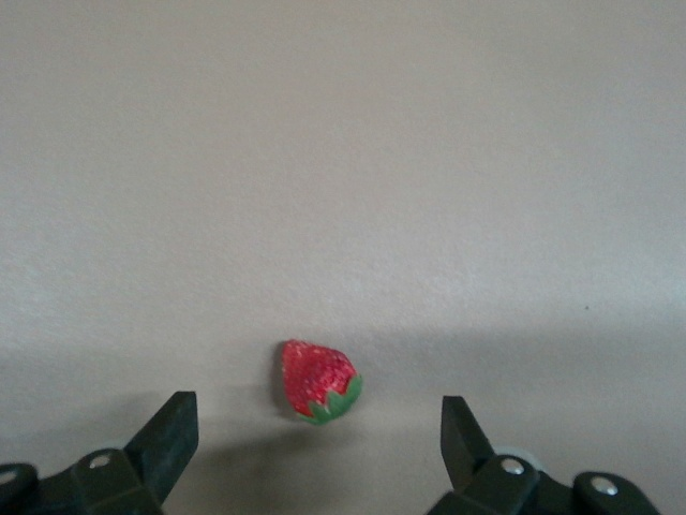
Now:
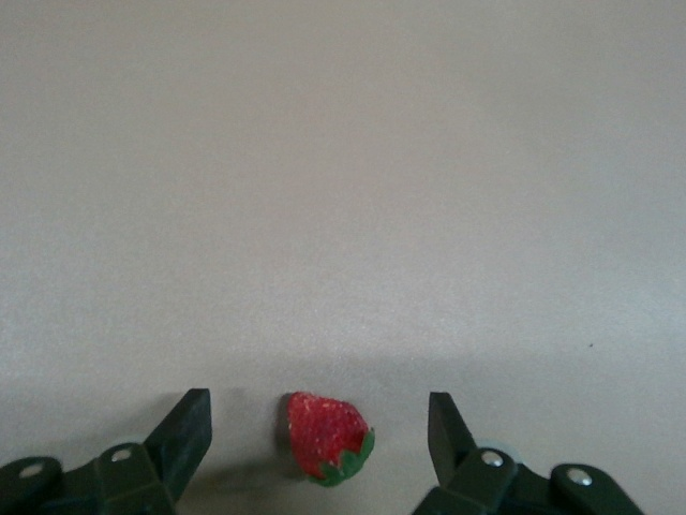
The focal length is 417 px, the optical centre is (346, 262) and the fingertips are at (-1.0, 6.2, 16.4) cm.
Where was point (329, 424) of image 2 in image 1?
[318, 368]
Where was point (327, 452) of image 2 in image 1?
[315, 392]
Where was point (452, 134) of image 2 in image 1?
[456, 95]
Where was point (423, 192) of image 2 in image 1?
[423, 154]
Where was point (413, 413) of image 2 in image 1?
[402, 364]
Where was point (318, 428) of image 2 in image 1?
[308, 371]
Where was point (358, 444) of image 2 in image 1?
[344, 387]
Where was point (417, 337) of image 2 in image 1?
[410, 294]
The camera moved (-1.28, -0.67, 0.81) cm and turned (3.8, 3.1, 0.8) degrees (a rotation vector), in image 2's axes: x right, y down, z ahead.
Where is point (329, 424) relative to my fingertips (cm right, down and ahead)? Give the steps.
In image 1: (318, 368)
Lens distortion: small
With the camera's turn undone = (318, 368) rotated by (-3.8, -3.1, -0.8) degrees = (296, 399)
Disparity in x = 296 − 329 = -33 px
Pixels from centre = 296 − 346 = -50 px
Depth = (focal length × move right − pixels from centre × move ahead) ÷ disparity = (417 × (-1.28) − (-50) × 0.81) ÷ (-33) = (-533.76 − (-40.5)) ÷ (-33) = -493.26 ÷ (-33) = 14.9 cm
Right of the camera = (x − centre x) × depth ÷ focal length = (329 − 346) × 14.9 ÷ 417 = -0.6 cm
Down from the camera = (y − centre y) × depth ÷ focal length = (424 − 262) × 14.9 ÷ 417 = 5.8 cm
From the fingertips = (right, down, depth) − fingertips = (-0.6, 5.8, 14.9) − (-1.0, 6.2, 16.4) = (0.4, -0.4, -1.5) cm
Would the fingertips close on that exact spot? yes
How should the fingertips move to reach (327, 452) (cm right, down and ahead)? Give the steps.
In image 1: (315, 392)
Lens distortion: small
With the camera's turn undone = (315, 392) rotated by (-3.8, -3.1, -0.8) degrees = (293, 424)
Disparity in x = 293 − 327 = -34 px
Pixels from centre = 293 − 346 = -53 px
Depth = (focal length × move right − pixels from centre × move ahead) ÷ disparity = (417 × (-1.28) − (-53) × 0.81) ÷ (-34) = (-533.76 − (-42.93)) ÷ (-34) = -490.83 ÷ (-34) = 14.4 cm
Right of the camera = (x − centre x) × depth ÷ focal length = (327 − 346) × 14.4 ÷ 417 = -0.7 cm
Down from the camera = (y − centre y) × depth ÷ focal length = (452 − 262) × 14.4 ÷ 417 = 6.6 cm
From the fingertips = (right, down, depth) − fingertips = (-0.7, 6.6, 14.4) − (-1.0, 6.2, 16.4) = (0.3, 0.4, -2.0) cm
Would the fingertips close on that exact spot? yes
